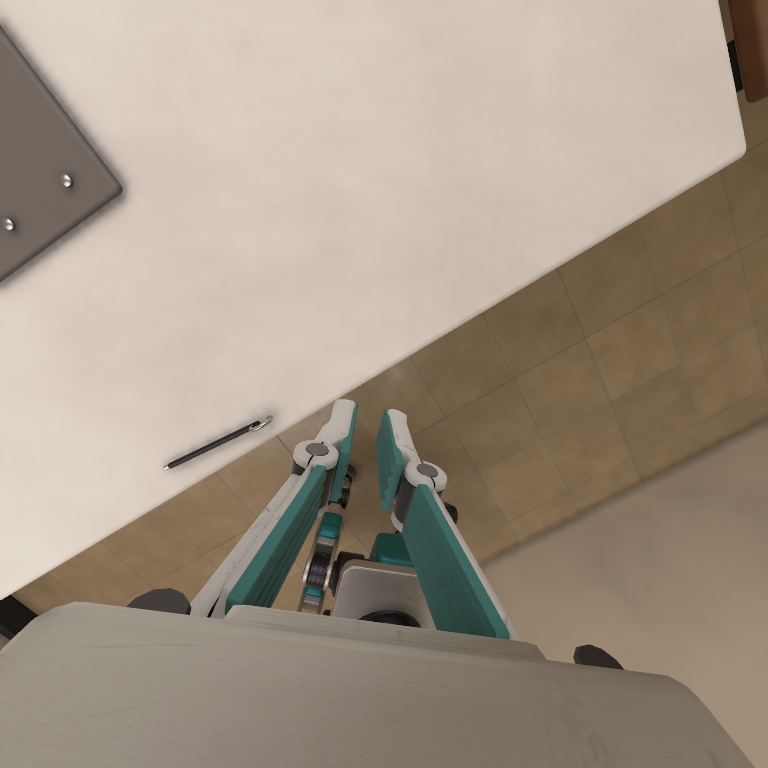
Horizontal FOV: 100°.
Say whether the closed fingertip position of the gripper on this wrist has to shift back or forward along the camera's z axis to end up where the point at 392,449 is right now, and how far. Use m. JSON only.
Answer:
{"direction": "back", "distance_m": 0.030}

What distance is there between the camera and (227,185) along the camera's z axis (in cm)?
34.8

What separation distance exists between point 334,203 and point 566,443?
134.8cm

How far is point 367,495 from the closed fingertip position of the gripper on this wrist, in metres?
1.260

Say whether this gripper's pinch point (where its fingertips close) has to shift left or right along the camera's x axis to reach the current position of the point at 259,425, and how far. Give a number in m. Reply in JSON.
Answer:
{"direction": "left", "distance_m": 0.148}

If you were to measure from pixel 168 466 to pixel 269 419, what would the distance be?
0.159 metres

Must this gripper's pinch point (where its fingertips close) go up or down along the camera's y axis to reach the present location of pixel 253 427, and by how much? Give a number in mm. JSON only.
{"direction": "down", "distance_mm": 27}

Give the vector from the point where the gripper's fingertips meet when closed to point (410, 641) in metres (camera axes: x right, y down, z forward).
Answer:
(0.013, 0.013, -0.119)

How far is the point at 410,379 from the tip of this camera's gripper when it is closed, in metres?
1.047

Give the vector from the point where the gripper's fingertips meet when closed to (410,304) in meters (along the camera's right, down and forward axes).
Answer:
(0.042, -0.127, 0.226)

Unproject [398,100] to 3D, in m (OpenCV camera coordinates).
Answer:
(0.015, -0.297, 0.335)

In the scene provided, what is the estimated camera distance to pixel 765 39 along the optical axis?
0.366 m

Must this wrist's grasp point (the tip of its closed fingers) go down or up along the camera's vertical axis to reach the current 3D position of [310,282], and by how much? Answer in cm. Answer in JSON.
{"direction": "up", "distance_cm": 15.0}

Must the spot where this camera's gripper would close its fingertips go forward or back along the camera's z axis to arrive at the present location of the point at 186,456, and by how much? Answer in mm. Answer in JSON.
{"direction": "forward", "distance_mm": 260}

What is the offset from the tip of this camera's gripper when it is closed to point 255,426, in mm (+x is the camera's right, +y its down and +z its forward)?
(-154, 26, 236)

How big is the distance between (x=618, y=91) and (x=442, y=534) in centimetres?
49.6

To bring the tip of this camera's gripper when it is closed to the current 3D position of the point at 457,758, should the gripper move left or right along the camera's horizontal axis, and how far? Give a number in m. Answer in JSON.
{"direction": "right", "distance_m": 0.017}

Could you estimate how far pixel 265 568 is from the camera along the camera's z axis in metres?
0.072

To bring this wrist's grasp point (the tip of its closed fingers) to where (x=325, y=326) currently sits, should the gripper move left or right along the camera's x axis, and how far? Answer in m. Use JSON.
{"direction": "left", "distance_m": 0.064}

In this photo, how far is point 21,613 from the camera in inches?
54.62
